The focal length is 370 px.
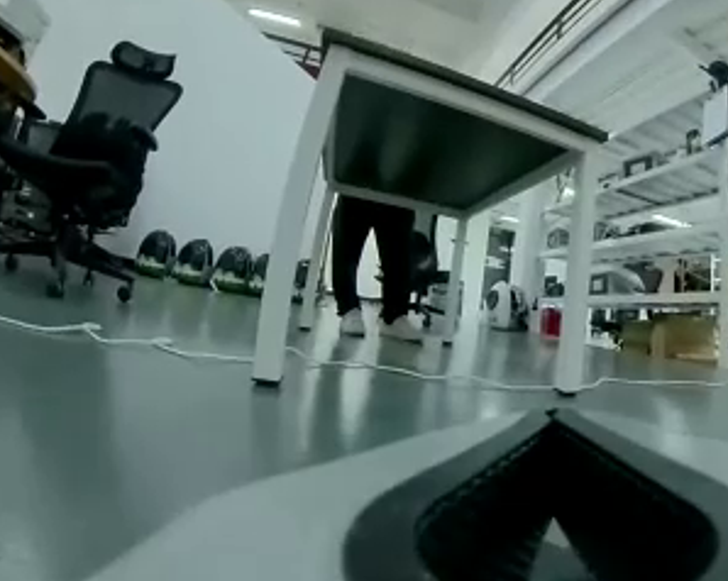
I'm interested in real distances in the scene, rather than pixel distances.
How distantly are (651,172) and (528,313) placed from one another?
1.630 metres

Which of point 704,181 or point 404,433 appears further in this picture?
point 704,181

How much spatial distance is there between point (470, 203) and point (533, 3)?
4956 millimetres

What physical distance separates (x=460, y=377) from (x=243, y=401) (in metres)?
0.586

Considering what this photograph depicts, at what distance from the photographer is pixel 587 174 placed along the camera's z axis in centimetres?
81.8

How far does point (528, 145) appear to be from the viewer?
94.2 centimetres

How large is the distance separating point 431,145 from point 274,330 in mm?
743

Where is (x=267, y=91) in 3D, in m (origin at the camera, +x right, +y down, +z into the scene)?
(-1.153, -2.022, 3.870)

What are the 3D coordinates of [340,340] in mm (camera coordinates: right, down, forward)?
(-98, 204, 1623)

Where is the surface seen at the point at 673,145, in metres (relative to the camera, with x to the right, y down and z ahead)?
(2.058, -1.014, 1.801)

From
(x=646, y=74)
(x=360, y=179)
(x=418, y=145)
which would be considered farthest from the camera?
(x=646, y=74)

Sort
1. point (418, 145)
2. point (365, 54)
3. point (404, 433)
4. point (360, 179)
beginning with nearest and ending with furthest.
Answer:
point (404, 433) < point (365, 54) < point (418, 145) < point (360, 179)

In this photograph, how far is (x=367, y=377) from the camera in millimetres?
956

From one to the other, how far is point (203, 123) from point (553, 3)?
5.009 meters

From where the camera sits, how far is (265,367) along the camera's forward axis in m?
0.768

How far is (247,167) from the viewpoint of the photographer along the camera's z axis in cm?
383.7

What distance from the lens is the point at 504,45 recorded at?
542.9 centimetres

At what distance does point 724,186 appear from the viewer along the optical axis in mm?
1122

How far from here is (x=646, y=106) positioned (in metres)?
2.825

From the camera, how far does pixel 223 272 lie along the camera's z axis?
3604 millimetres

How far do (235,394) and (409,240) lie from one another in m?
1.454

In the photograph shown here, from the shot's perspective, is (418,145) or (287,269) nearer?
(287,269)
